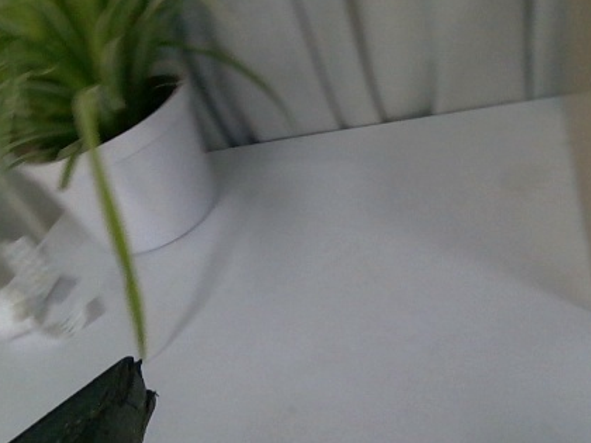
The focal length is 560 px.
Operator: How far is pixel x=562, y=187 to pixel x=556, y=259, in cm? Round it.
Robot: 9 cm
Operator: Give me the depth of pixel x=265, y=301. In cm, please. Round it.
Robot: 49 cm
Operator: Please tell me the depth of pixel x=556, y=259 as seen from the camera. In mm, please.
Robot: 422 mm
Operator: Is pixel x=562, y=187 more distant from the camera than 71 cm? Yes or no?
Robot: no
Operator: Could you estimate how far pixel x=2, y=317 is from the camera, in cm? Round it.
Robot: 54 cm
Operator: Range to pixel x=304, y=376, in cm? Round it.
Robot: 41 cm
